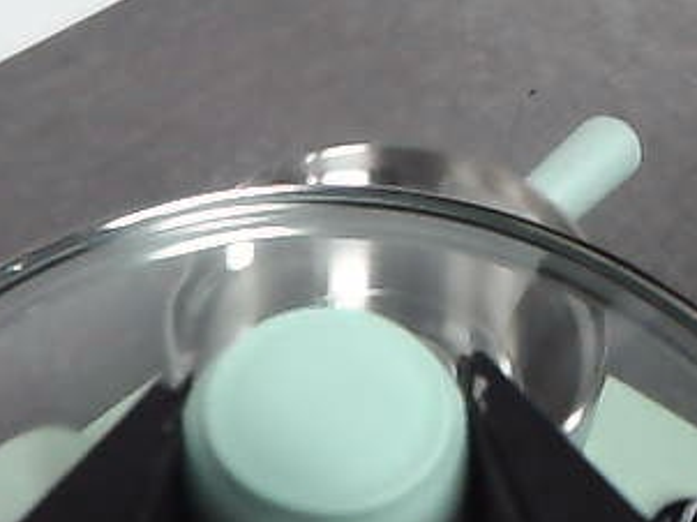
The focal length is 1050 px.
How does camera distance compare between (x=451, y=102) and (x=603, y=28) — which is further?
(x=603, y=28)

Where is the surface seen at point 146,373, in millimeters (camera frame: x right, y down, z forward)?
(-33, 18, 175)

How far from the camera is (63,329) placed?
17.4cm

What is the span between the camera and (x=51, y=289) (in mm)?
176

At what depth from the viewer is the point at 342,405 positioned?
11.0 cm

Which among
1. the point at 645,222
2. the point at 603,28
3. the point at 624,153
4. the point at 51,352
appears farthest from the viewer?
the point at 603,28

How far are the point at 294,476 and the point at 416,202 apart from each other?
9.1 centimetres

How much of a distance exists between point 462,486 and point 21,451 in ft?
0.250

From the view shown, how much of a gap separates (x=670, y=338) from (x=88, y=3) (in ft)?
2.107

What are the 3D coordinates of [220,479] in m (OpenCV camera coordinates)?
(-0.012, 0.021, 0.105)

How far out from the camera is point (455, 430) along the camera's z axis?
4.31 inches

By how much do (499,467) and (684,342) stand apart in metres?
0.084

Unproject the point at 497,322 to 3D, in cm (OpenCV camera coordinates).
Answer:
(2.5, 1.0, 17.8)

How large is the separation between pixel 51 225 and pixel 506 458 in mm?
526

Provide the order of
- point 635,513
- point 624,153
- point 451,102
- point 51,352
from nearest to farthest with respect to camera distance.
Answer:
1. point 635,513
2. point 51,352
3. point 624,153
4. point 451,102

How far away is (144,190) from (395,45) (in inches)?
8.25

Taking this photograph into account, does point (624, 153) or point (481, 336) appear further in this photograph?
point (624, 153)

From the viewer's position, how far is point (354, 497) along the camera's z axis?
0.102 metres

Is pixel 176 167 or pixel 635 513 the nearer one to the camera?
pixel 635 513

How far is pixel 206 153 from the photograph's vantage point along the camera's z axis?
0.633 meters

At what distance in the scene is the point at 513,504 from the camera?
92 mm

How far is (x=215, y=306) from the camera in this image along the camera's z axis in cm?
18.3

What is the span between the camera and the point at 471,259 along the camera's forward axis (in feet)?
0.602
